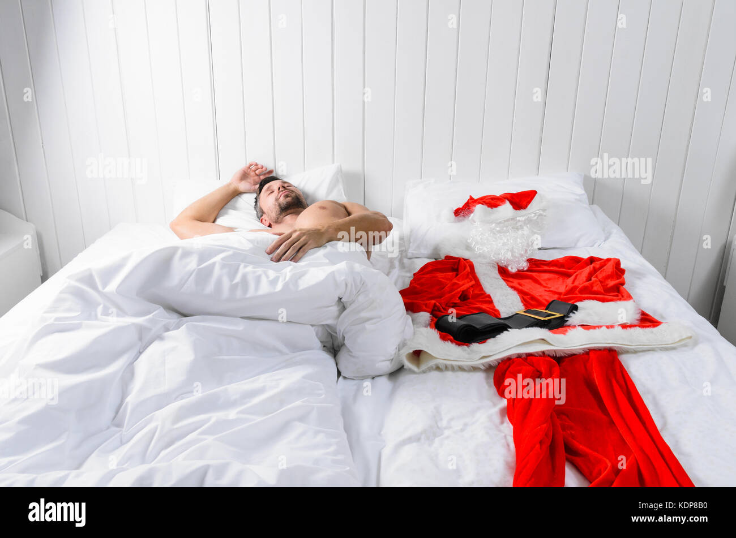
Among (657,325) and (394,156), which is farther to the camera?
(394,156)

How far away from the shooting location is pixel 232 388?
1.16 meters

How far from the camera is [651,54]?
2367mm

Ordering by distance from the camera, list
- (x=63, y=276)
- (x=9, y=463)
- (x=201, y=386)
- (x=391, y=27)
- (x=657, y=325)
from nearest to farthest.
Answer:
(x=9, y=463)
(x=201, y=386)
(x=657, y=325)
(x=63, y=276)
(x=391, y=27)

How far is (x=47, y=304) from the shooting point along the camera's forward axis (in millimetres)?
1260

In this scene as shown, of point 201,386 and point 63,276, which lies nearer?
point 201,386

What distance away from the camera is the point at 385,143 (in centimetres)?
249

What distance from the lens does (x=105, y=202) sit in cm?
258

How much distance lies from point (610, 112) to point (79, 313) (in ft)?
7.53

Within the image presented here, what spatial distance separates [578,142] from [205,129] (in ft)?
5.69

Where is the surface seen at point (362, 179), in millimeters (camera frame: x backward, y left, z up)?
(-2537, 28, 425)

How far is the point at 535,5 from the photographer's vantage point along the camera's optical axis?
7.57ft

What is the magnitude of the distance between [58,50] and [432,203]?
5.89 feet

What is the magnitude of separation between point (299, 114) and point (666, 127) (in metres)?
1.69

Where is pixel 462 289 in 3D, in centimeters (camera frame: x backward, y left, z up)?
(-178, -31, -7)

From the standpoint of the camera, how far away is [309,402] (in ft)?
3.80

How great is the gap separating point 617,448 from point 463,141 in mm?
1674

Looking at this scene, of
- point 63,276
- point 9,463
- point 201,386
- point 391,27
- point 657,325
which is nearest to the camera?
point 9,463

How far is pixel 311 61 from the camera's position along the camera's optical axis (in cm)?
238

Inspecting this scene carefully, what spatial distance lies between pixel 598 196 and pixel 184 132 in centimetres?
198

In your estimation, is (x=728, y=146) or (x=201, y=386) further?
(x=728, y=146)

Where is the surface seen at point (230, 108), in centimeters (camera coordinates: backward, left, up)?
(-245, 63, 73)

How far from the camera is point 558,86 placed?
7.91 feet
